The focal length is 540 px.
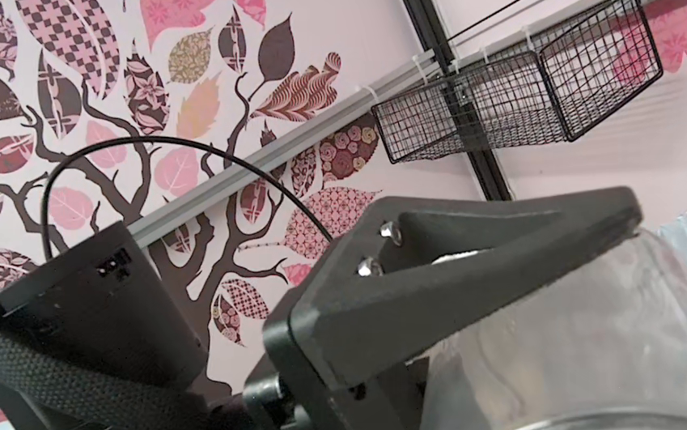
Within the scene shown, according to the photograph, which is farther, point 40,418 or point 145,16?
point 145,16

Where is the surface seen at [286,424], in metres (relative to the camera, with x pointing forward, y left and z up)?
(0.136, 0.014, -0.050)

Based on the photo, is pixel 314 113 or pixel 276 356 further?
pixel 314 113

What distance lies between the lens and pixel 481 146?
83.8 centimetres

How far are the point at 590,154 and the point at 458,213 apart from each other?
2.202 feet

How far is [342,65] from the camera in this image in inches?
33.20

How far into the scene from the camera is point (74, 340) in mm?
180

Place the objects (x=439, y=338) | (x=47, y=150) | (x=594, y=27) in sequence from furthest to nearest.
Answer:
(x=47, y=150) → (x=594, y=27) → (x=439, y=338)

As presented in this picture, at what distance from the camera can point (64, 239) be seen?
2.332ft

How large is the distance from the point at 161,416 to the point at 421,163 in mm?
745

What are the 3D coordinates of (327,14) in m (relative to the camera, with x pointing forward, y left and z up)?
(0.836, 0.018, 0.269)

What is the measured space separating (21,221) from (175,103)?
9.01 inches

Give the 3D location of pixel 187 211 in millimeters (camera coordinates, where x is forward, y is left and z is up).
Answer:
(738, 200, 0)

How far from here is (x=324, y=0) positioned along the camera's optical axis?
0.83 metres

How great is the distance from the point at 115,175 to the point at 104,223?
0.191 feet

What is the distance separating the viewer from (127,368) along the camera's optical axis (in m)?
0.19

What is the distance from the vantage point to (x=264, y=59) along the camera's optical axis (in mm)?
802

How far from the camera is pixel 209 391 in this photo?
209mm

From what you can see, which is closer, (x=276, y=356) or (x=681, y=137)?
(x=276, y=356)

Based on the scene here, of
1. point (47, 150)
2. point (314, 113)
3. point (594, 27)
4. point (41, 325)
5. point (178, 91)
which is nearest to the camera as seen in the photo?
point (41, 325)

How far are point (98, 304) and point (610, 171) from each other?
698mm

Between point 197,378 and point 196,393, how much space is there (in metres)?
0.01

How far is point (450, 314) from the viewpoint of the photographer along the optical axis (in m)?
0.12
